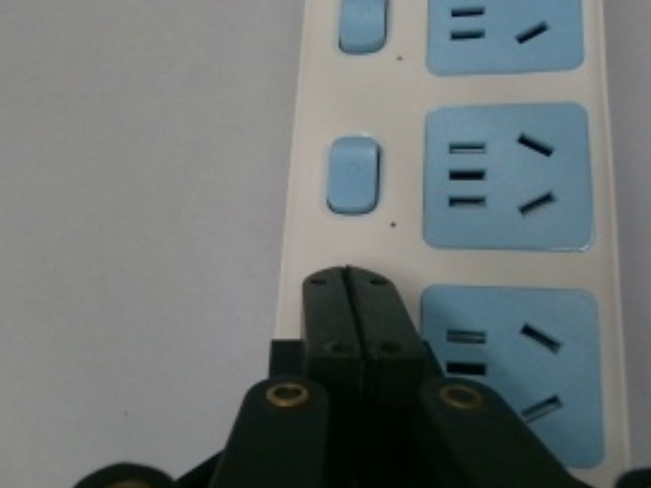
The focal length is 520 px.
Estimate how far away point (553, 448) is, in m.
0.097
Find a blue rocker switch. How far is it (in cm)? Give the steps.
Pixel: (351, 188)
Opposite edges: (353, 138), (353, 215)
Apparent size = 215 − 138 = 77 px
Actual size ≈ 1.8 cm
Depth = focal length × actual size / apparent size = 520 × 1.8 / 77 = 12.2 cm
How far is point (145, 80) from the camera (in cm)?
17.4
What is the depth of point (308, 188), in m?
0.121
